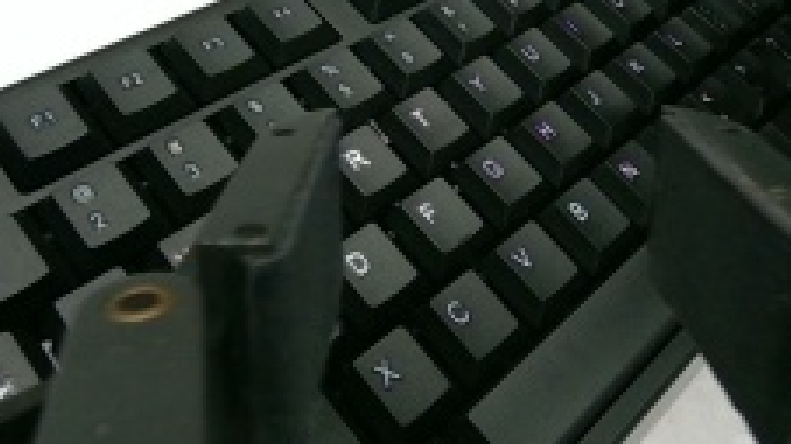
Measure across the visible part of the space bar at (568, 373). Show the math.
Actual size ≈ 1.6 cm
Edge pixels: (540, 345), (602, 407)
Size in pixels = √((602 − 540)² + (407 − 345)²) = 88 px
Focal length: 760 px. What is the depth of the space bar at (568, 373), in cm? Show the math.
Depth = focal length × actual size ÷ size in pixels = 760 × 1.6 ÷ 88 = 13.8 cm
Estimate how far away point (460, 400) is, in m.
0.138
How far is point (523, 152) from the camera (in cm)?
17.5
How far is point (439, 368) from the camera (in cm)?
13.6
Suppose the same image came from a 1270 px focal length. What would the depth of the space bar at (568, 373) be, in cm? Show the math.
Depth = focal length × actual size ÷ size in pixels = 1270 × 1.6 ÷ 88 = 23.1 cm
